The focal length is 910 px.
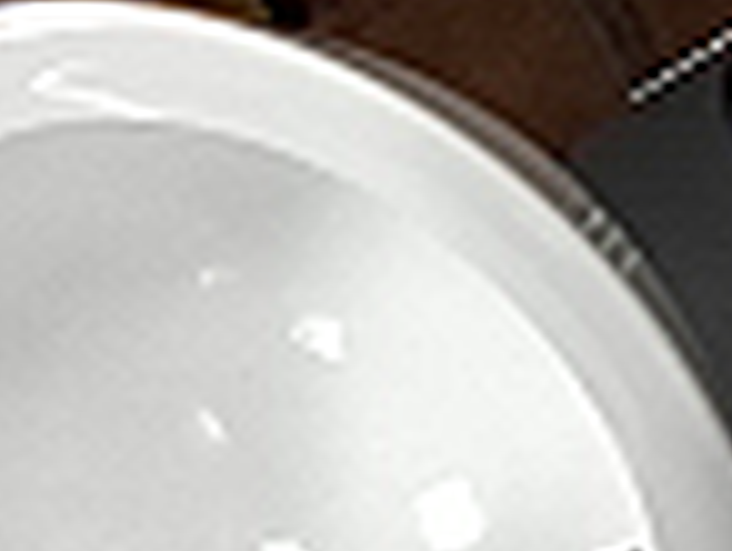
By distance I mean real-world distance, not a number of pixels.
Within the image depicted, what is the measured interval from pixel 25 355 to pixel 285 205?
0.053 m

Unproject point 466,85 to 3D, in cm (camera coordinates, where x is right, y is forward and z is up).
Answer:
(10.5, 94.3, 20.1)

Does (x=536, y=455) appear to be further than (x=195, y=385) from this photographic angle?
No

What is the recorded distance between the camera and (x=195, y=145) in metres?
0.151

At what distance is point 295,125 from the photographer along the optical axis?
12.8 centimetres

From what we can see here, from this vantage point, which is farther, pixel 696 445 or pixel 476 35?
pixel 476 35

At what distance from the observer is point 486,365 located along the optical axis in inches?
5.98

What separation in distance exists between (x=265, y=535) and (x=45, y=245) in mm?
64

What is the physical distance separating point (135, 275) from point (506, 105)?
790 mm

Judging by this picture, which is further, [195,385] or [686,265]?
[686,265]

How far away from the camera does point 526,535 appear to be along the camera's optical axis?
15.3 cm

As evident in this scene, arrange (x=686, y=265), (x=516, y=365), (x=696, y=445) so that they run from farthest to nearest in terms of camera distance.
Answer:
(x=686, y=265) > (x=516, y=365) > (x=696, y=445)

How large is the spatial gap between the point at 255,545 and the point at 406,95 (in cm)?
9.2

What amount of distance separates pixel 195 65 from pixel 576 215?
0.057 m

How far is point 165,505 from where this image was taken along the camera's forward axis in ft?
0.579

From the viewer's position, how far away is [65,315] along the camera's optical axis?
0.557ft

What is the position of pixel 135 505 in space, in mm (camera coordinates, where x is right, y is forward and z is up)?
(-39, 177, -41)

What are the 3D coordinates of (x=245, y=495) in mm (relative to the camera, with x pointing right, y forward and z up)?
(-20, 174, -39)

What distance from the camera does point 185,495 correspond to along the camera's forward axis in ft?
0.578

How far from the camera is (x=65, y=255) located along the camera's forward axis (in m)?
0.164

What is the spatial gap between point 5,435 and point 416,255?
0.078 m

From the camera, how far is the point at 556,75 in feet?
2.848

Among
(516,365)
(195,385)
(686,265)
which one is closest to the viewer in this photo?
(516,365)
